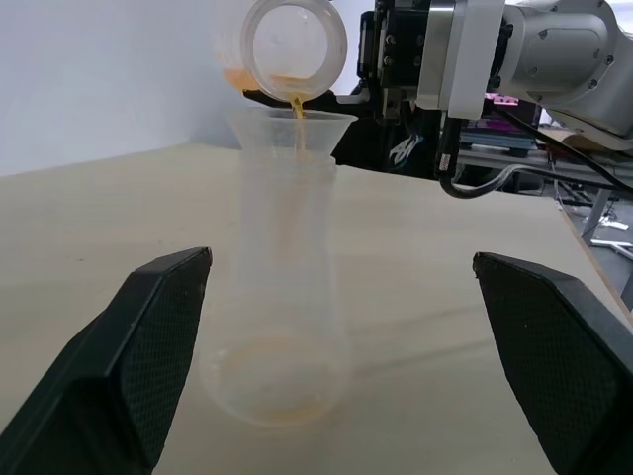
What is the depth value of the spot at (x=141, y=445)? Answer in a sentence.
It's about 2.5 inches away.
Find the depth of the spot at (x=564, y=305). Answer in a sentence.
It's about 2.7 inches away.
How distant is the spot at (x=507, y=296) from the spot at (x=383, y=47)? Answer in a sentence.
The distance is about 6.1 inches.
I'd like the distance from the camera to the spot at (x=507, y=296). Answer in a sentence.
I'd estimate 3.4 inches.
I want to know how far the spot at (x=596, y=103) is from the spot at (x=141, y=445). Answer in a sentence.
I get 10.8 inches.
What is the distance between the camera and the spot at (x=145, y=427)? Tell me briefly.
Somewhere near 2.5 inches.
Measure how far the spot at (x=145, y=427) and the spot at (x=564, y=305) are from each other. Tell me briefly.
~3.0 inches
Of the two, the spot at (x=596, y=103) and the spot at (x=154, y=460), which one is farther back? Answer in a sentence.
I think the spot at (x=596, y=103).
